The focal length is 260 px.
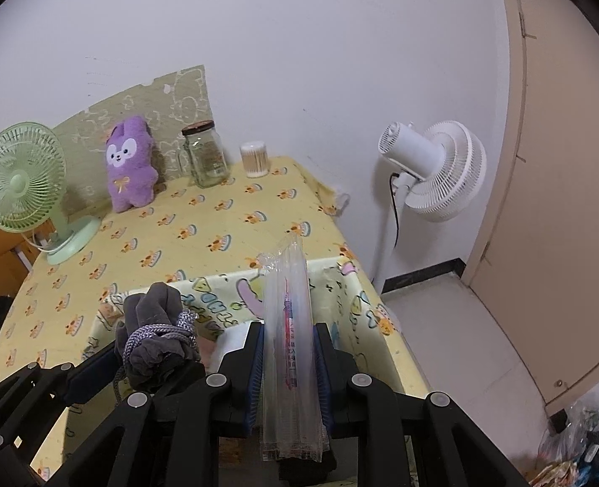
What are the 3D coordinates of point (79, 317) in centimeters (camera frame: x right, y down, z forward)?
(-31.9, 10.0, 26.3)

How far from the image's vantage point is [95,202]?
1.837 feet

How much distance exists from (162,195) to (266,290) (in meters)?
0.532

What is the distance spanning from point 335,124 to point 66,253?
0.730 metres

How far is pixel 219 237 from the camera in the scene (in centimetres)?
37.6

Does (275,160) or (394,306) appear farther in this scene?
(394,306)

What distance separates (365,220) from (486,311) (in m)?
0.828

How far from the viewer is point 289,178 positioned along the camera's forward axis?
0.522 meters

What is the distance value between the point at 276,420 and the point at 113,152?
621 mm

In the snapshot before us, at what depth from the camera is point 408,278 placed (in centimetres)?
115.1

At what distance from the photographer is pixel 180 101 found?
0.505 metres

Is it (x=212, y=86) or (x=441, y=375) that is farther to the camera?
(x=441, y=375)

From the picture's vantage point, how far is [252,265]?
32.0 cm

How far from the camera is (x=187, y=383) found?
99mm

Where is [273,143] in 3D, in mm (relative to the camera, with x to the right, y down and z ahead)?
(-65, -261, 635)

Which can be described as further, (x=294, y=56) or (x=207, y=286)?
(x=294, y=56)

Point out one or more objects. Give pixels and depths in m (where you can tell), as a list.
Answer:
- white fan (436,170): 0.556 m
- clear plastic sleeve (287,296)

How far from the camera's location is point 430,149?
54.1 cm
